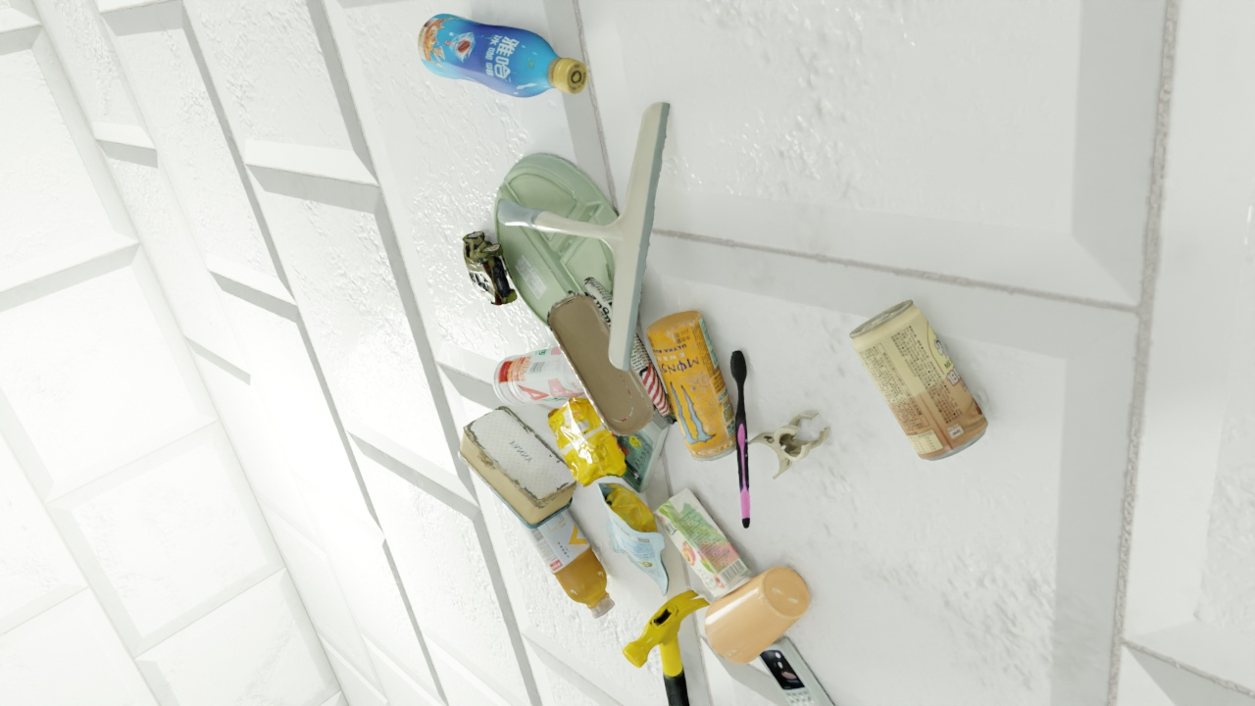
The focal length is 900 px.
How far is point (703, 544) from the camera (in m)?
1.010
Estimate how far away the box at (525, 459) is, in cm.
124.7
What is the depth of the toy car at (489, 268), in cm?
108.7
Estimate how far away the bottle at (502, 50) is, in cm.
89.3
